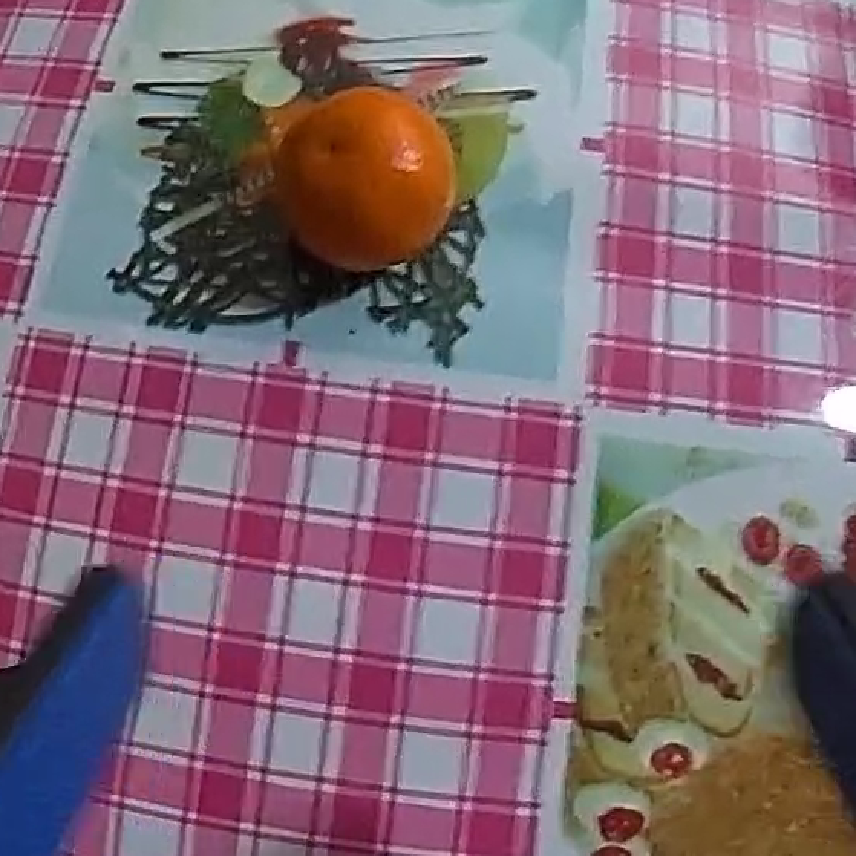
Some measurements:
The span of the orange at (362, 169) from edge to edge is four centimetres.
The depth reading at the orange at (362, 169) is eighteen centimetres.
